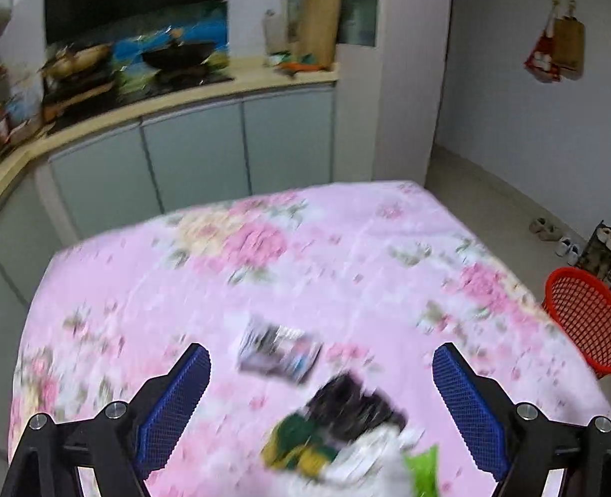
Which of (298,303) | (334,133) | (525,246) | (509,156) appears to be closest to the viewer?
(298,303)

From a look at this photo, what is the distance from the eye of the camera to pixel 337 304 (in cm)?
32.8

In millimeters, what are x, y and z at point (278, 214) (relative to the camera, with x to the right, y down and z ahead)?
(-39, -50, 446)

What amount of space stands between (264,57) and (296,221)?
4.536ft

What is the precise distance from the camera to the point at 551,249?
4.753 ft

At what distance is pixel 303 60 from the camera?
3.852 ft

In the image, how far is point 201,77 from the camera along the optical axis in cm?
109.8

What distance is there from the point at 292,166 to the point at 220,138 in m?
0.343

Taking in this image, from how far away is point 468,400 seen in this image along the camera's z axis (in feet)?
0.240

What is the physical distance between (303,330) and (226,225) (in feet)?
0.653

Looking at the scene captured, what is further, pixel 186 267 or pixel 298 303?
pixel 186 267

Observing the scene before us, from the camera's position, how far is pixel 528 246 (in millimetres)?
1479

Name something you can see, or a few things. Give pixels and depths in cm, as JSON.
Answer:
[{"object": "silver-black wrapper", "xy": [279, 352], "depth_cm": 24.5}, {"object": "dark wrapper", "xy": [352, 405], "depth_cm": 20.1}, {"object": "green-yellow packet", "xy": [299, 445], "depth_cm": 19.6}, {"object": "pink floral tablecloth", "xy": [269, 259], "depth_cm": 37.9}, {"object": "red basket", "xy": [570, 274], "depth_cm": 38.1}, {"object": "green wrapper", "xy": [425, 479], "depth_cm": 16.5}]

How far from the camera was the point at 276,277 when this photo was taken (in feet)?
1.177

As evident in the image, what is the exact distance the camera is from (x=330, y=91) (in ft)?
3.714

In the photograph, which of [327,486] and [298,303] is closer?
[327,486]

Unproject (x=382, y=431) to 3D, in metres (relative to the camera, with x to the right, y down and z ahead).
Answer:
(0.056, 0.134, 0.194)

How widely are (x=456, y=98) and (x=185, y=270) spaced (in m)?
2.473
